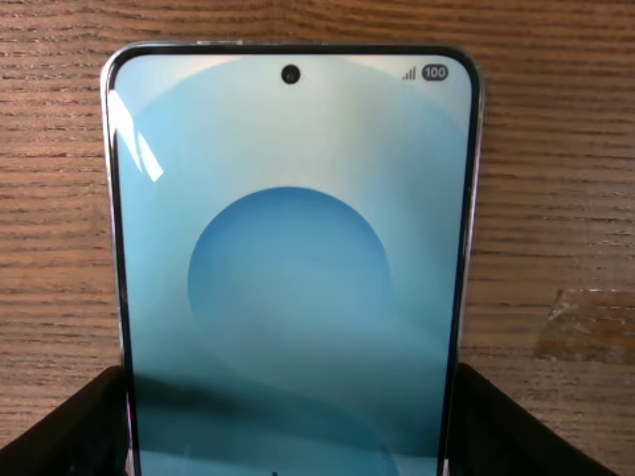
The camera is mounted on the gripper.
end effector approach distance the phone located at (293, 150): 1 cm
up/down move to align with the phone (tool frame): 5 cm up
